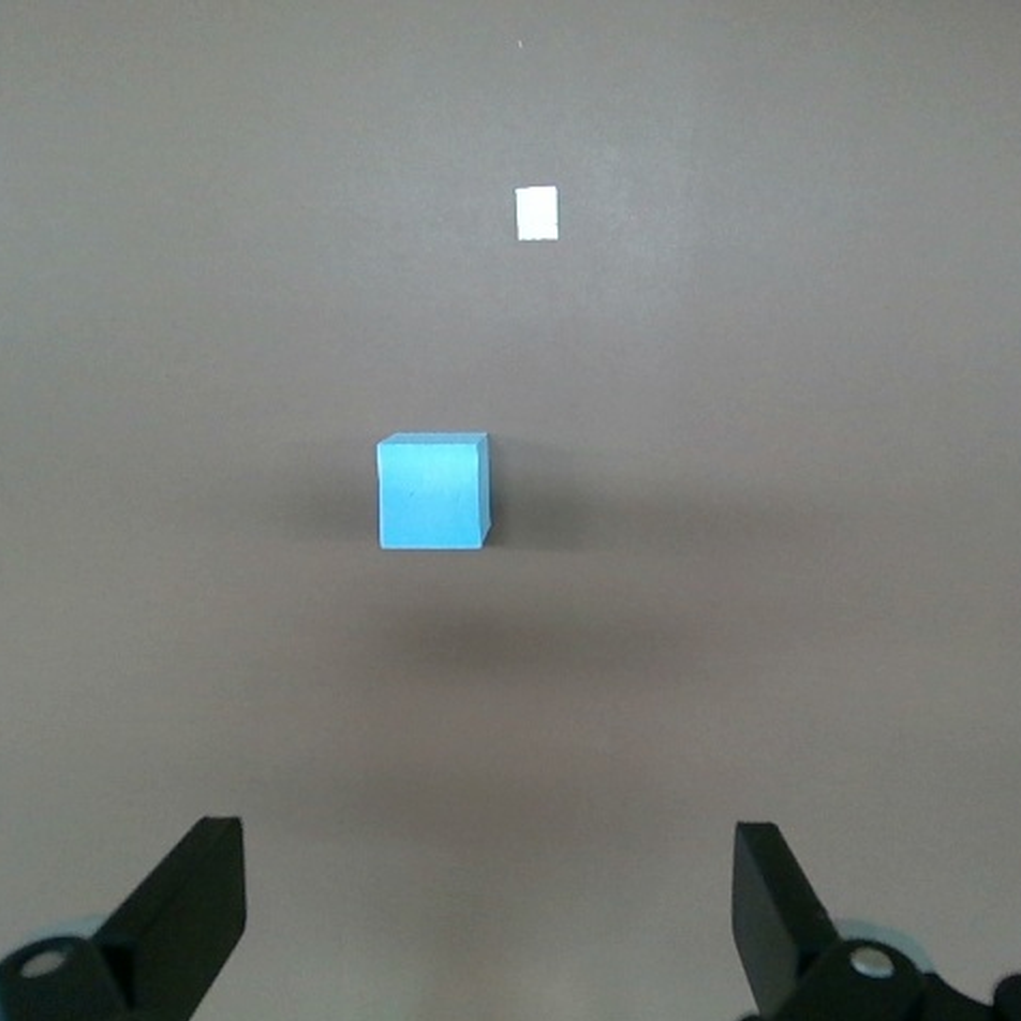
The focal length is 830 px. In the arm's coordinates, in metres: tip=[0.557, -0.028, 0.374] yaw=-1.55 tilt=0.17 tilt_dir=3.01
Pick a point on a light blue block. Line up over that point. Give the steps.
Light blue block: at (434, 490)
Spot straight below the gripper: (543, 470)
Offset right in the image: about -0.061 m
Offset up in the image: about 0.002 m
Image right, in the arm's axes = (cos(yaw), sin(yaw)) = (cos(-1.55), sin(-1.55)) = (0.021, -1.000)
Image up, in the arm's axes = (-sin(yaw), cos(yaw)) = (1.000, 0.021)
Move = offset right * image right + offset up * image up = -0.061 * (0.021, -1.000) + 0.002 * (1.000, 0.021) = (0.001, 0.061) m
Target = tip + move = (0.557, -0.028) + (0.001, 0.061) = (0.558, 0.033) m
Length of the move = sqrt(0.001^2 + 0.061^2) = 0.061 m
Lined up to begin with (within 0.02 m)? 0.061 >= 0.02, so no
